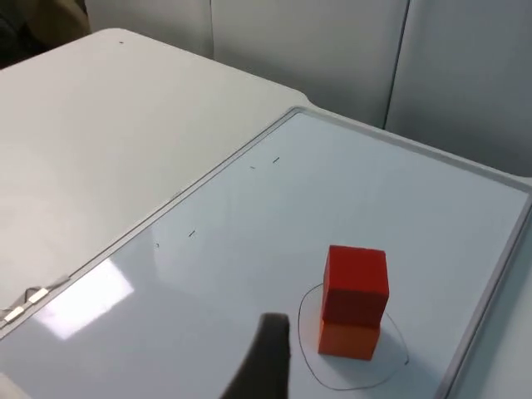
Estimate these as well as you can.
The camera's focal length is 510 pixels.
The red cube located at (356, 283) less wide than 0.038 m?
Answer:
no
How far from the camera would you say the red cube located at (356, 283) is in meters? Leave out the unit.
Answer:
0.419
